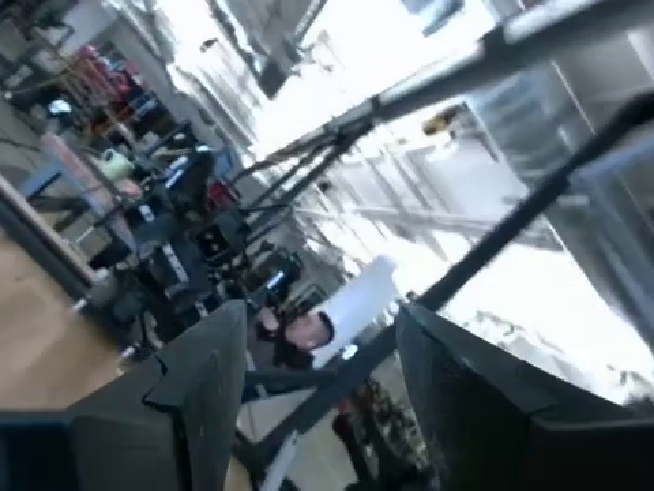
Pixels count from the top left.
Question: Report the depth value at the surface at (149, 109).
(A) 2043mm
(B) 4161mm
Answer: B

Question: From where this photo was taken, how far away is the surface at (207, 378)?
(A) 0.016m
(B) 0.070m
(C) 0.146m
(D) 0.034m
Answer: B

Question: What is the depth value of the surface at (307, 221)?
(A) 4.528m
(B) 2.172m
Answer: A

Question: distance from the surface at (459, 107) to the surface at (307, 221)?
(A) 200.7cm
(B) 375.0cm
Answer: A

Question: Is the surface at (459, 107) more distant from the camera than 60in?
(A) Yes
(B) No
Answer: A

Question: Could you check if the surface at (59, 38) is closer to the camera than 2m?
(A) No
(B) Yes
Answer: A

